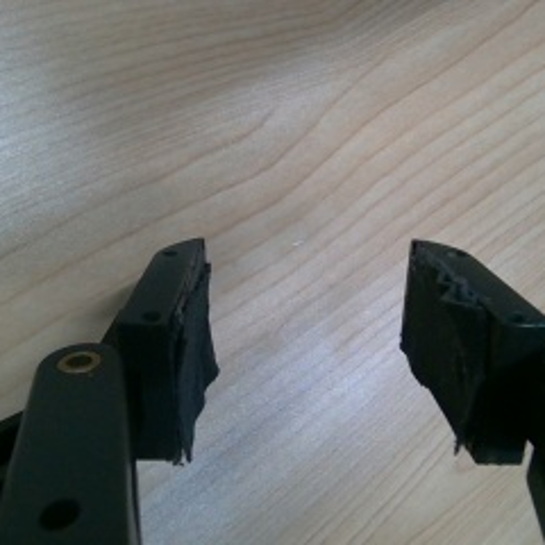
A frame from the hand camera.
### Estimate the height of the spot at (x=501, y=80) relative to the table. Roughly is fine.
0 cm.

